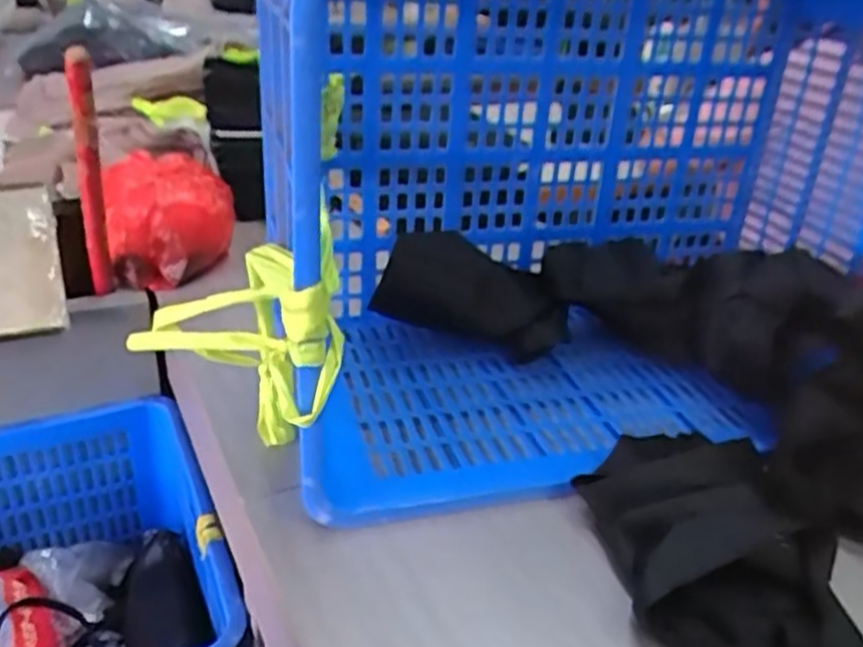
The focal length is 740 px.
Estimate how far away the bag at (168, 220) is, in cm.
96.6
